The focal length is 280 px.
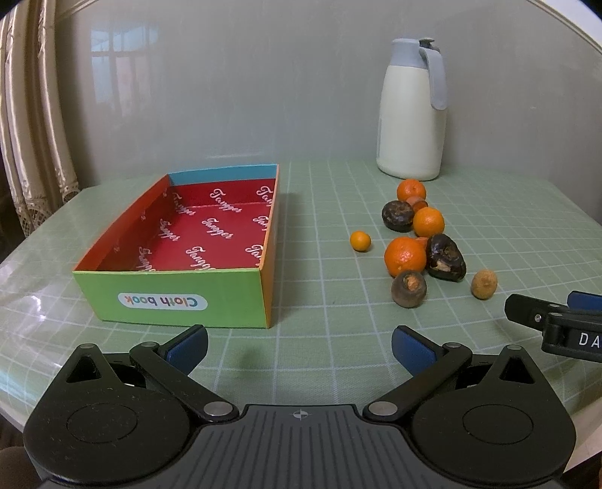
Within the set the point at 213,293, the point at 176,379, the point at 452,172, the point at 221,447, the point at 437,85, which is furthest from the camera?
the point at 452,172

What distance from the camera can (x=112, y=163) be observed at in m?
0.553

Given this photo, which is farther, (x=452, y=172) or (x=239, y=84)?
(x=452, y=172)

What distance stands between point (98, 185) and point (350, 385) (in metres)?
0.683

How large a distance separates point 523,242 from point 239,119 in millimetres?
550

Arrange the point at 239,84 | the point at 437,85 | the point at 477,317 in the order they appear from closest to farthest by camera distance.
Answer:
the point at 477,317 → the point at 437,85 → the point at 239,84

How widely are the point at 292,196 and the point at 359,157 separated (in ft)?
0.774

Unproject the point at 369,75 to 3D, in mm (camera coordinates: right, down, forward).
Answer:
(134, -364, 452)

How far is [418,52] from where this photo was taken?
329mm

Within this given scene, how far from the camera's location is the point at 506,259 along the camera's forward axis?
0.264 meters

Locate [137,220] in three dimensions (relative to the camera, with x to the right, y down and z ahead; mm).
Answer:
(-186, -45, 278)

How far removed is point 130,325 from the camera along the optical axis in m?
0.199

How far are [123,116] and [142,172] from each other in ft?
0.492

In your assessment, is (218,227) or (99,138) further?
(99,138)

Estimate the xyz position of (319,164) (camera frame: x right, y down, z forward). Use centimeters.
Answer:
(3.5, -18.9, 53.0)

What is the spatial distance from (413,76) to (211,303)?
441mm

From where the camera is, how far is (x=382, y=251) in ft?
0.934

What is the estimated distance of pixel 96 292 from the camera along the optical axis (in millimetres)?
179

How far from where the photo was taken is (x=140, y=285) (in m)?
0.173

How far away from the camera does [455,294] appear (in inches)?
8.90

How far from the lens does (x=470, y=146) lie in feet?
1.703

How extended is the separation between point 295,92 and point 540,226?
50.6 cm

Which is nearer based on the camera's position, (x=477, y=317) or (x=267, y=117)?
(x=477, y=317)
